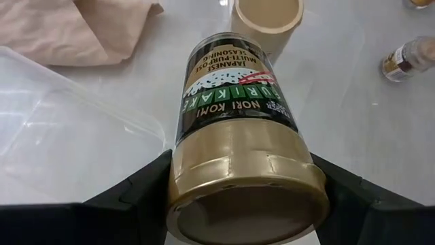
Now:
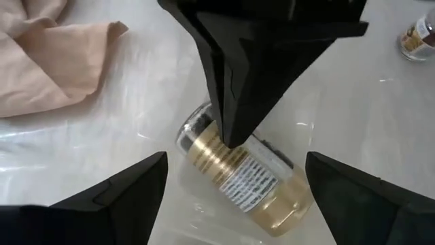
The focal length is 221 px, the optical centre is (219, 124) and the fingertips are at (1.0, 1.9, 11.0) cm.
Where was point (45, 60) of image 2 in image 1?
[94, 24]
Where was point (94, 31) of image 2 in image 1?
[138, 7]
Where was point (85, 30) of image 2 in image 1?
[130, 5]
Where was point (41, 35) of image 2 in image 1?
[94, 3]
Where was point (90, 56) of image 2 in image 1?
[130, 27]
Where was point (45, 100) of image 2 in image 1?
[90, 56]
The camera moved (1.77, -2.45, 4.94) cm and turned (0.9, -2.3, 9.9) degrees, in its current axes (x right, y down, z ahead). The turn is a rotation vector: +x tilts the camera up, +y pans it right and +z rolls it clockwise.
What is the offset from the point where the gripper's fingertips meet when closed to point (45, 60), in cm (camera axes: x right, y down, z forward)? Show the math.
In image 1: (94, 24)
Lens distortion: small
Without the rotation = (94, 24) rotated by (-0.9, 2.3, -9.9) degrees = (92, 52)
Shift in x = 92 - 45 = 47 px
Pixels from centre = 92 - 219 = -127 px
Depth = (focal length × move right - pixels from centre × move ahead) / shift = (221 × 1.77 - (-127) × 4.94) / 47 = (391.17 - (-627.38)) / 47 = 1018.55 / 47 = 21.7 cm
Right of the camera ≈ -17.3 cm
Down from the camera ≈ -6.4 cm
From the fingertips = (right, down, depth) - fingertips = (-17.3, -6.4, 21.7) - (1.0, 1.9, 11.0) = (-18.3, -8.3, 10.7) cm
Between the fingers? no
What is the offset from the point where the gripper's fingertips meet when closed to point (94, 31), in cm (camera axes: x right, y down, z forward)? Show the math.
In image 1: (138, 7)
Lens distortion: small
Without the rotation = (138, 7) rotated by (-0.9, 2.3, -9.9) degrees = (130, 28)
Shift in x = 130 - 94 = 36 px
Pixels from centre = 130 - 219 = -89 px
Depth = (focal length × move right - pixels from centre × move ahead) / shift = (221 × 1.77 - (-89) × 4.94) / 36 = (391.17 - (-439.66)) / 36 = 830.83 / 36 = 23.1 cm
Right of the camera ≈ -13.2 cm
Down from the camera ≈ -9.8 cm
From the fingertips = (right, down, depth) - fingertips = (-13.2, -9.8, 23.1) - (1.0, 1.9, 11.0) = (-14.2, -11.7, 12.1) cm
Between the fingers? no
